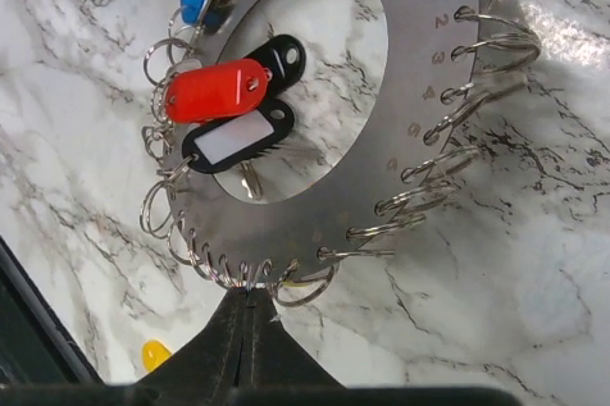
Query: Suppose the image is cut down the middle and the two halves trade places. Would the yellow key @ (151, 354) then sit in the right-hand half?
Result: Yes.
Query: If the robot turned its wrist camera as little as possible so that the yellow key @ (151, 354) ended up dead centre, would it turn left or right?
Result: Left.
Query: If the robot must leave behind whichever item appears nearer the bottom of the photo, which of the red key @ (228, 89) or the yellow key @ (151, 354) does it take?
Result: The red key.
